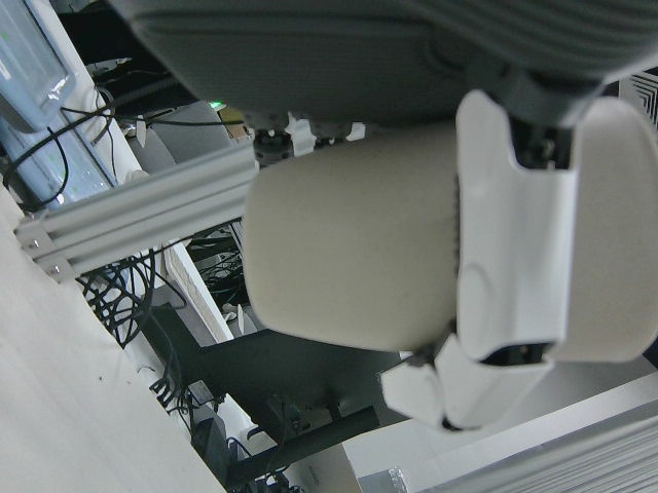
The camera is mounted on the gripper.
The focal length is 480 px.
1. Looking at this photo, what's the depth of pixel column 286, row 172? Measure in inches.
4.6
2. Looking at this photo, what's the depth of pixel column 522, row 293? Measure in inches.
3.0
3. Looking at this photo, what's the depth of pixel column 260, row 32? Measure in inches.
3.0
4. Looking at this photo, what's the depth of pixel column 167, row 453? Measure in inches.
22.7
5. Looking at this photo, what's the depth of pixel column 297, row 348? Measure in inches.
32.3
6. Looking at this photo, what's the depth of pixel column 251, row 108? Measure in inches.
3.9
